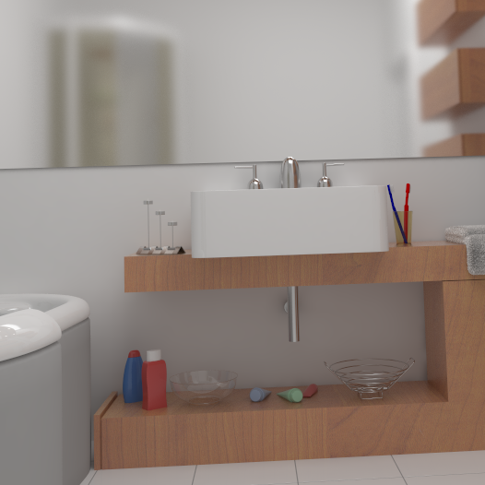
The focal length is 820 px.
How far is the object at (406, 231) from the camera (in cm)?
309.8
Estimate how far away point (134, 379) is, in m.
2.988
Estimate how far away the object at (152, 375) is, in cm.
290.1
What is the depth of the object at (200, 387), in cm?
295.7
